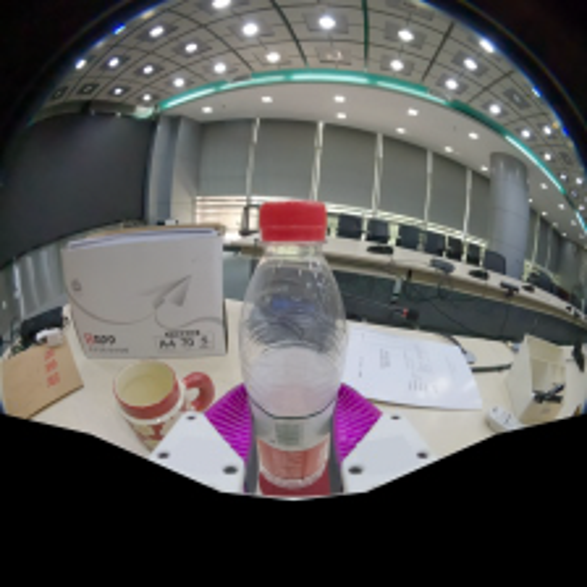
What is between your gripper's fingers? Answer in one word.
Bottle
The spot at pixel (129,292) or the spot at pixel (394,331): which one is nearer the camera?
The spot at pixel (129,292)
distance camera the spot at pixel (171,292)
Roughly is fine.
12 inches
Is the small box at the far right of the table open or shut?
Open
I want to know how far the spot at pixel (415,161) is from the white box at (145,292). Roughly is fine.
213 inches
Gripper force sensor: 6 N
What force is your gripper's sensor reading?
6 N
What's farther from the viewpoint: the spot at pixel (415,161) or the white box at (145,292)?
The spot at pixel (415,161)
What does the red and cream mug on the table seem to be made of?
The mug seems to be made of ceramic.
